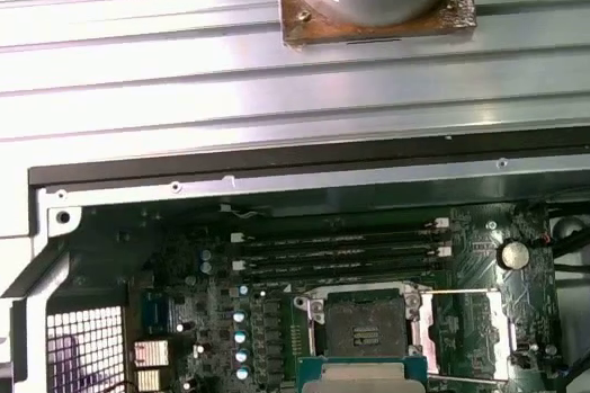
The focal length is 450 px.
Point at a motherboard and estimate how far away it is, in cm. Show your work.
Pixel: (250, 294)
Edges: (134, 349), (560, 334)
Size in pixels = √((560 - 134)² + (349 - 334)²) = 426 px
Physical size ≈ 30.2 cm
Depth = focal length × physical size / size in pixels = 450 × 30.2 / 426 = 31.9 cm
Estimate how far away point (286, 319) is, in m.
0.331
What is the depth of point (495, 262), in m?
0.332
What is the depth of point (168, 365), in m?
0.310
